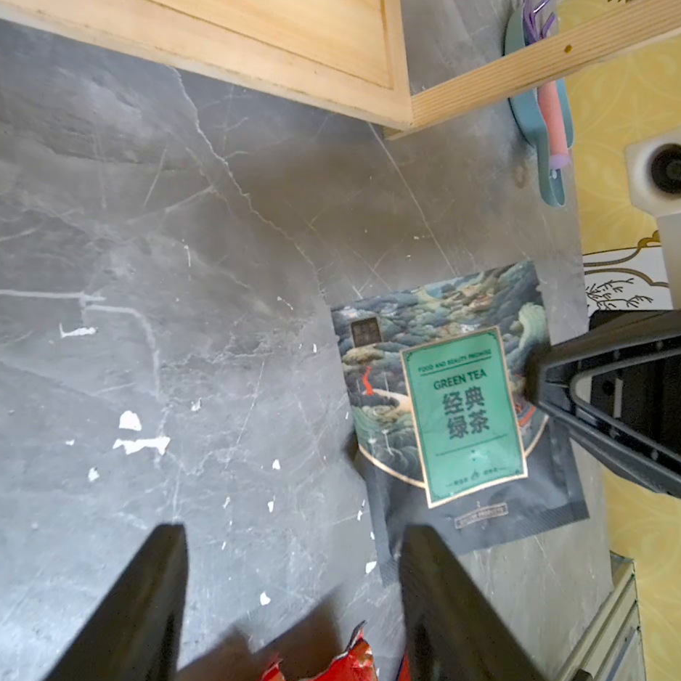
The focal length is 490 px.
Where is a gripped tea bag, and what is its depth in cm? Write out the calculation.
Pixel: (464, 415)
Edge pixels: (429, 284), (485, 547)
Span in pixels = √((485 − 429)² + (547 − 284)²) = 269 px
Real span ≈ 8.8 cm
Distance = focal length × real span ÷ span in pixels = 490 × 8.8 ÷ 269 = 16.0 cm
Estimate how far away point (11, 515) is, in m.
0.16
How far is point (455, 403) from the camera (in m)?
0.17
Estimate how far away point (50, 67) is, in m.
0.18
